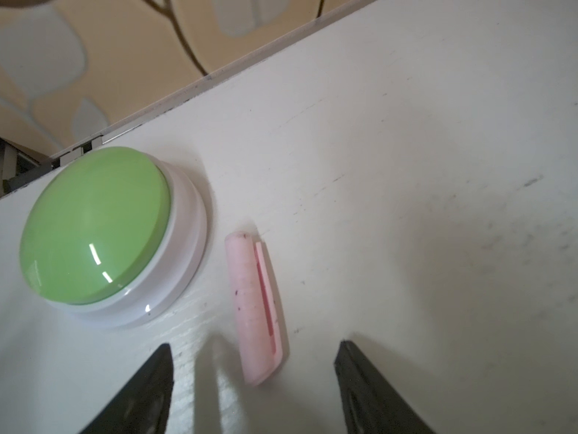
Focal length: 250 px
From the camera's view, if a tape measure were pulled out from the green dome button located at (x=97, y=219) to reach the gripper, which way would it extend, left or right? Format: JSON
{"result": "right"}

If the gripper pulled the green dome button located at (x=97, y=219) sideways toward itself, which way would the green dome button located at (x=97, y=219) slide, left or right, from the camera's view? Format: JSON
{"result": "right"}

